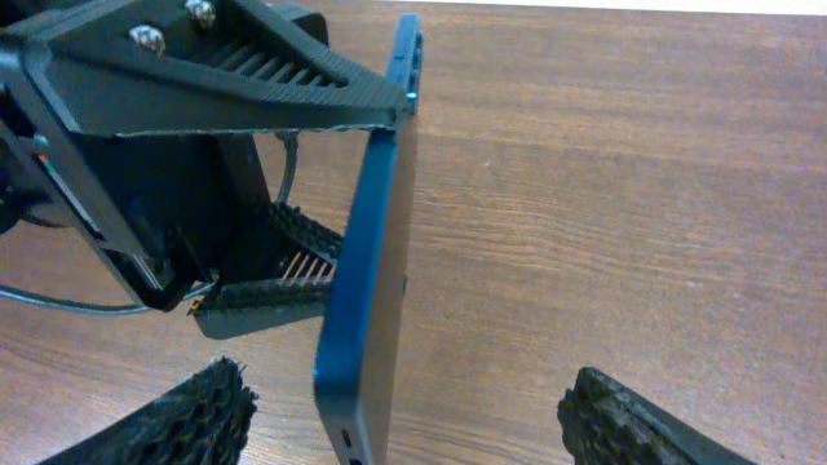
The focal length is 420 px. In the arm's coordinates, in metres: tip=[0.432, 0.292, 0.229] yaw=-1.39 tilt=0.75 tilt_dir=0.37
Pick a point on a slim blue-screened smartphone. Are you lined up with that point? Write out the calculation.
Slim blue-screened smartphone: pixel (377, 258)
Going straight down, the gripper lands at: (409, 385)
Offset right in the image ≈ -0.003 m
Offset up in the image ≈ 0.025 m
Image right, in the arm's axes = (cos(yaw), sin(yaw)) = (cos(-1.39), sin(-1.39)) = (0.180, -0.984)
Image up, in the arm's axes = (-sin(yaw), cos(yaw)) = (0.984, 0.180)
Move = offset right · image right + offset up · image up = -0.003 · (0.180, -0.984) + 0.025 · (0.984, 0.180) = (0.024, 0.007) m
New position = tip + move = (0.432, 0.292) + (0.024, 0.007) = (0.456, 0.299) m
Distance to move = √(0.024² + 0.007²) = 0.025 m
Lined up (within 0.02 m)? 0.025 ≥ 0.02, so no
